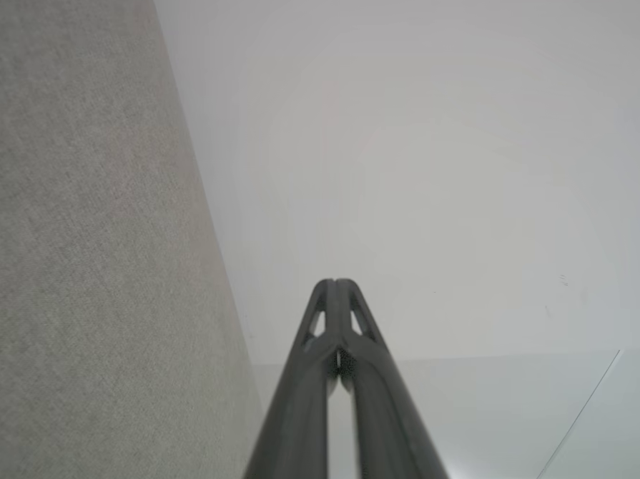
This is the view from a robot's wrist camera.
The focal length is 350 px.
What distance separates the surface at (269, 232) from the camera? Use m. ~0.608 metres
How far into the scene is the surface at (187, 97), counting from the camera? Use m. ~0.509 metres
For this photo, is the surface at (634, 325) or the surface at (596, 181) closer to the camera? the surface at (596, 181)
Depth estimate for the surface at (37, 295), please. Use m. ~0.168 metres
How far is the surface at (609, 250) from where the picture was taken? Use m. ~0.551 metres
